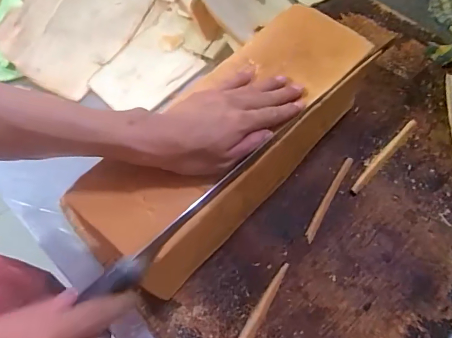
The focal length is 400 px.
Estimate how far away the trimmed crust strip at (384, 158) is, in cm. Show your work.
Edge pixels: (416, 120), (351, 192)
True size ≈ 13.0 cm
Size in pixels = √((416 − 351)² + (192 − 120)²) = 97 px
Distance = focal length × true size ÷ size in pixels = 400 × 13.0 ÷ 97 = 53.6 cm
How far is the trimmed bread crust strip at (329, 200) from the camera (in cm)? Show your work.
Edge pixels: (349, 157), (306, 240)
True size ≈ 11.8 cm
Size in pixels = √((349 − 306)² + (240 − 157)²) = 93 px
Distance = focal length × true size ÷ size in pixels = 400 × 11.8 ÷ 93 = 50.8 cm
